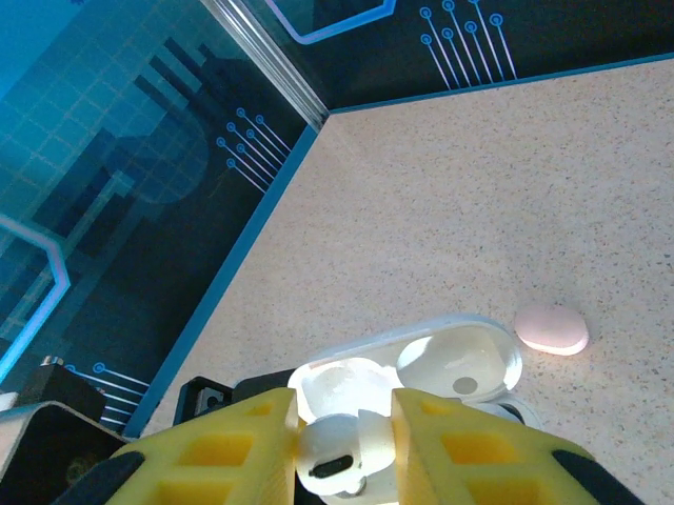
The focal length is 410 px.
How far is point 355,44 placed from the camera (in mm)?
699

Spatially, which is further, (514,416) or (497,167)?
(497,167)

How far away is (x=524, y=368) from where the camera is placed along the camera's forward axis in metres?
0.377

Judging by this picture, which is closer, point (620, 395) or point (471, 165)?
point (620, 395)

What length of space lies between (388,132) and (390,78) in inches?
4.22

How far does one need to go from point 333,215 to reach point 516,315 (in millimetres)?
357

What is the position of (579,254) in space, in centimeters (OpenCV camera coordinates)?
(23.7, -0.3, 40.3)

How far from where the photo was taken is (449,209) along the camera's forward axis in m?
0.531

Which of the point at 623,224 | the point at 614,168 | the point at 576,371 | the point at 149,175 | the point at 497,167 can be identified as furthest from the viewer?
the point at 149,175

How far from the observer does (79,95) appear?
0.612 meters

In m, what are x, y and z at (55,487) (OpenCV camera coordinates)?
(-0.068, 0.056, 0.099)

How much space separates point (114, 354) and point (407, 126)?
0.621m

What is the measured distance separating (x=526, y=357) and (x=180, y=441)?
0.378 meters

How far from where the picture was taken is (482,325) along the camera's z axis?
0.300 feet

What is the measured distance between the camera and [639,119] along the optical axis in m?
0.440

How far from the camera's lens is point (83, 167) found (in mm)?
629

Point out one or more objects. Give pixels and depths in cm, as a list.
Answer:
- case (463, 363): 9.4 cm
- white earbud (337, 463): 8.3 cm

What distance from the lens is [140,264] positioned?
70.5cm
